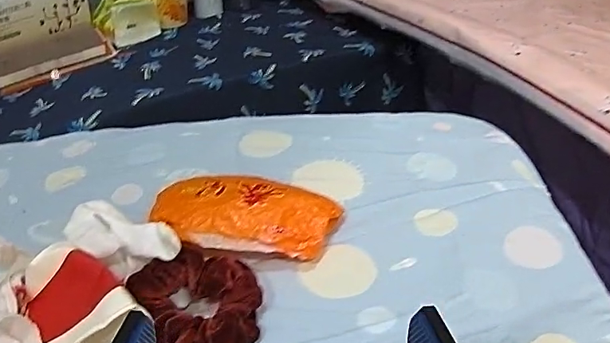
Operator: If the robot picked up the orange plastic bag @ 232,213, which way would it have to carry it in the image to reach the dark red scrunchie, down or up?
Robot: down
Operator: Which horizontal direction must the dark red scrunchie itself travel to be centred in the picture?
Robot: right
